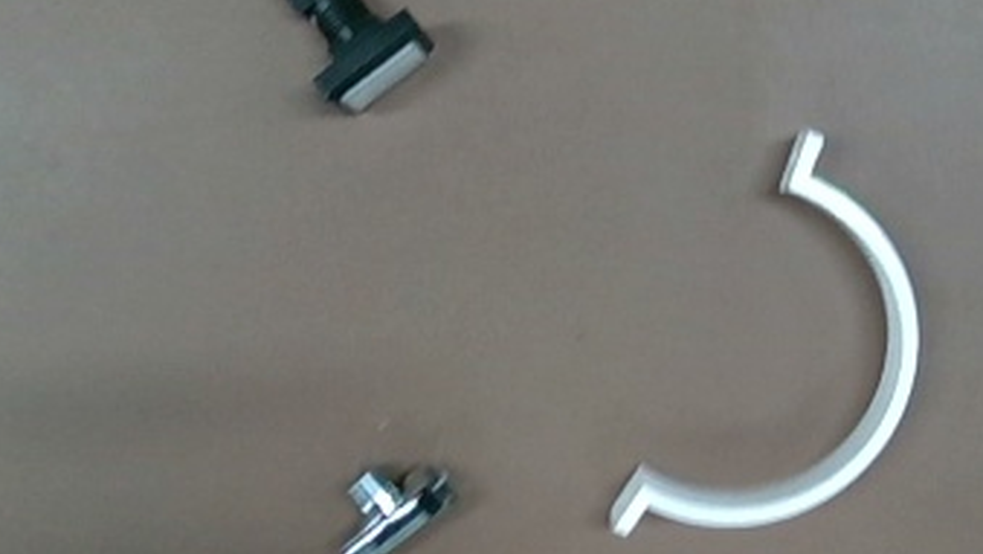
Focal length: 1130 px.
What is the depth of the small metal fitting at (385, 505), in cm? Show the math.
Real size ~ 3.4 cm
Opposite edges: (363, 477), (409, 537)
Size in pixels = sqrt((409 - 363)**2 + (537 - 477)**2) = 76 px
Distance from the camera = focal length * real size / size in pixels = 1130 * 3.4 / 76 = 50.6 cm
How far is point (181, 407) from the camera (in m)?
0.525
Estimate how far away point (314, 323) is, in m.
0.517
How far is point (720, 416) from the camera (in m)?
0.515
